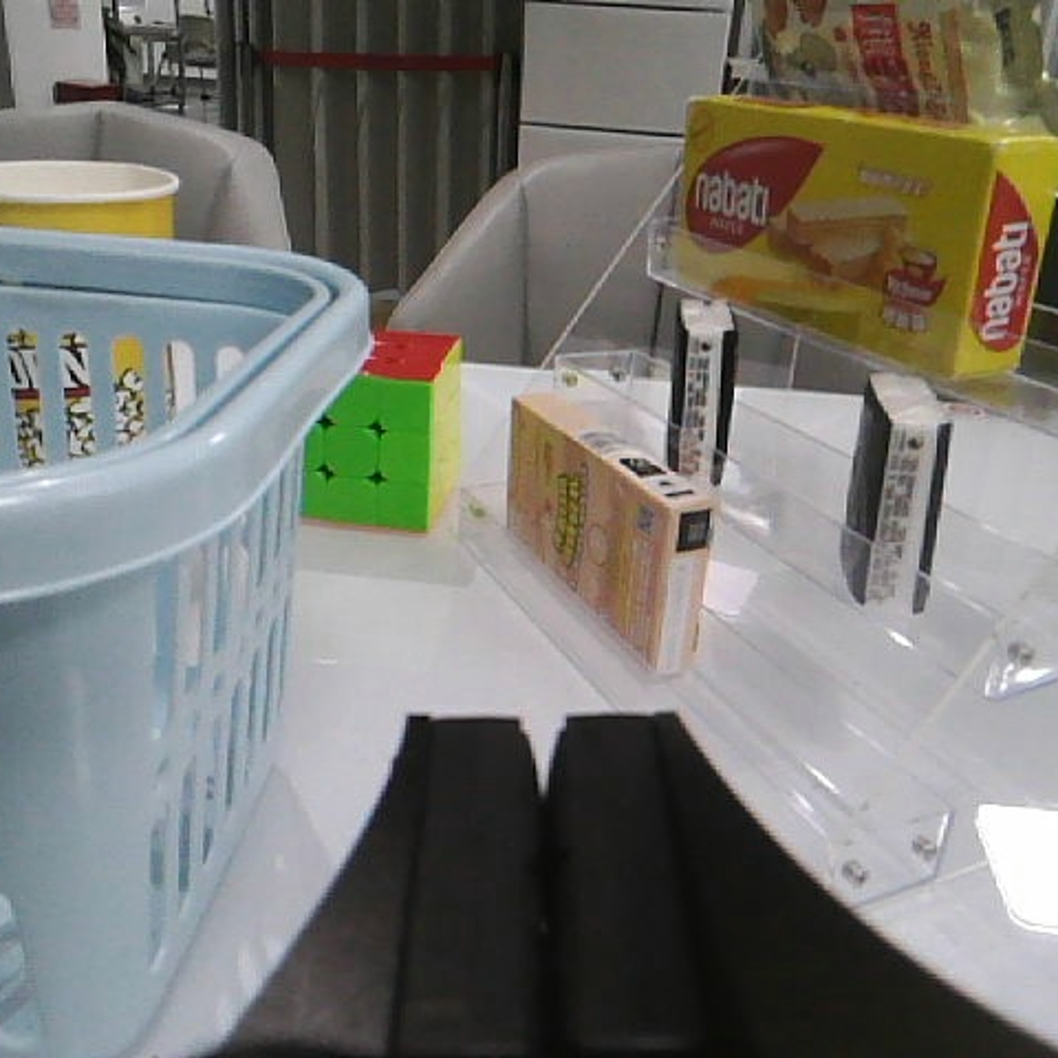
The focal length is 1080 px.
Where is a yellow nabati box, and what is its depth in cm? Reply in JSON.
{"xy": [891, 232], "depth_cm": 43.8}
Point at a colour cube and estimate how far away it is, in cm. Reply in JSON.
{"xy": [386, 446], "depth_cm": 58.5}
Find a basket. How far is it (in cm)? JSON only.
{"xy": [58, 633], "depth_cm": 21.3}
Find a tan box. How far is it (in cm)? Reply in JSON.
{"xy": [622, 527], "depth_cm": 48.1}
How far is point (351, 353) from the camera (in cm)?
32.4
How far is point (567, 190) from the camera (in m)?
1.05
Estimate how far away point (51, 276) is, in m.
0.38
